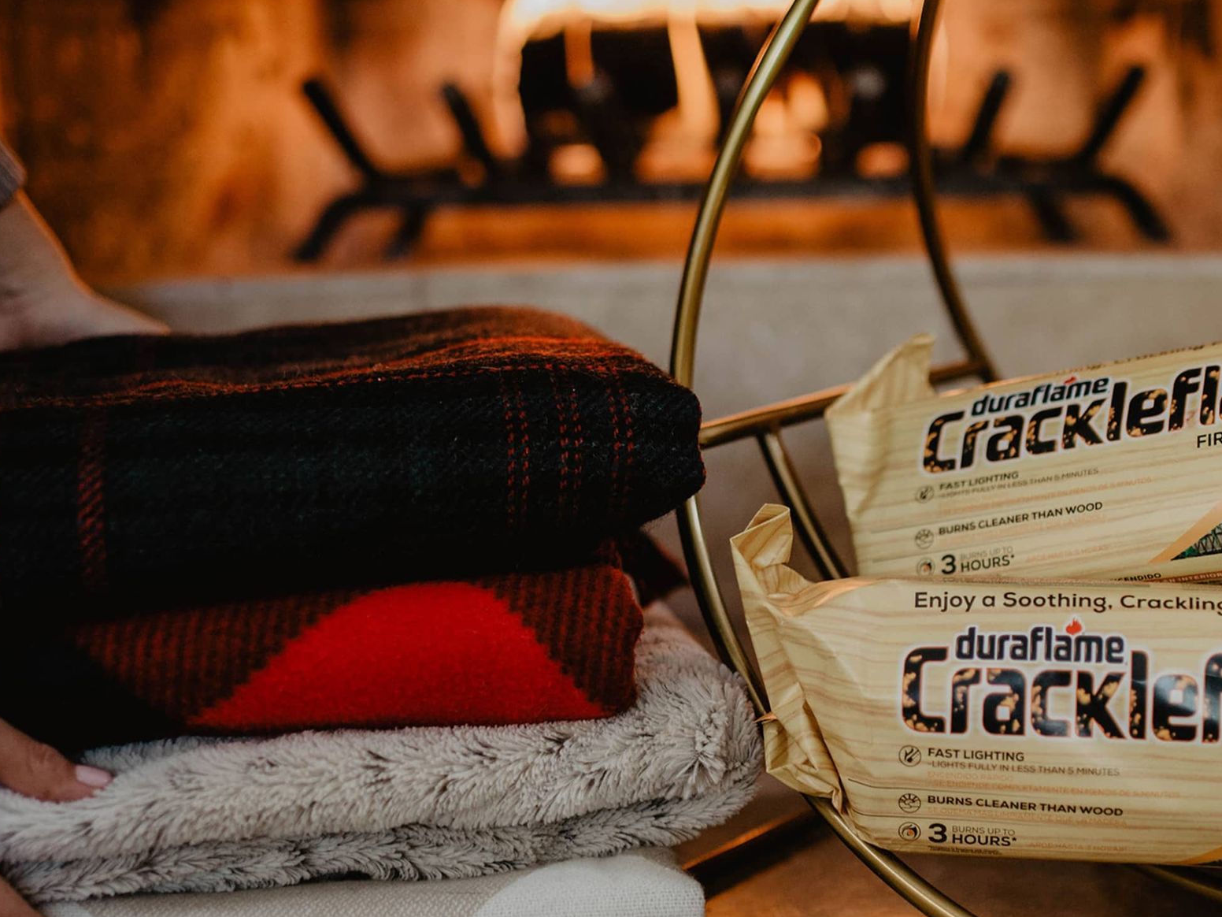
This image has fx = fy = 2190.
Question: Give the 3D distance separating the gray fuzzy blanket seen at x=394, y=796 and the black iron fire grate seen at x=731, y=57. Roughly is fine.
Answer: 0.9 meters

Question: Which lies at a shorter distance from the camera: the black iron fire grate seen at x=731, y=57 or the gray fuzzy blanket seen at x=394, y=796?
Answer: The gray fuzzy blanket

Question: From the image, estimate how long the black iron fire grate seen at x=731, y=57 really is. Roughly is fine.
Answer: 0.6 meters

